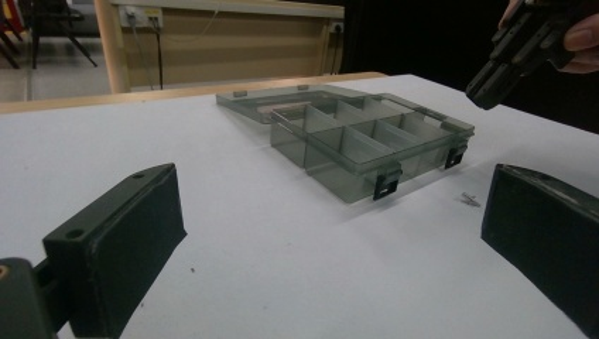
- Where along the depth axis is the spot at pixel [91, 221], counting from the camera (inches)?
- 2.5 in
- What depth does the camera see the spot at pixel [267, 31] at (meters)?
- 1.742 m
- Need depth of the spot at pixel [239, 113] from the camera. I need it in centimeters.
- 40.3 cm
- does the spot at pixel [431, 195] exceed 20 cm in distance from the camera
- Yes
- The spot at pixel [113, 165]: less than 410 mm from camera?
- Yes
